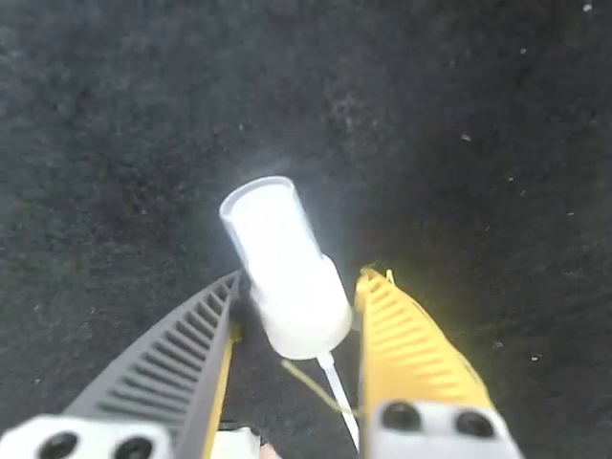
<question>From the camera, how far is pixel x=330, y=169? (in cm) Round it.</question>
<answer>Looks like 12 cm.</answer>
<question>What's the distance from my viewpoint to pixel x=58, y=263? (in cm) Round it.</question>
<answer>Maybe 14 cm.</answer>
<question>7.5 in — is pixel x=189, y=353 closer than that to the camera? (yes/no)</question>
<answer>Yes.</answer>
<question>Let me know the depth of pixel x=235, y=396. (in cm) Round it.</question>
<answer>Roughly 18 cm from the viewpoint.</answer>
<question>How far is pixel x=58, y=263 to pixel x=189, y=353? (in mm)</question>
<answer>Around 67 mm, point to point.</answer>
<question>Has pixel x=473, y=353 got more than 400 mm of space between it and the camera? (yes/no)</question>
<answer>No.</answer>
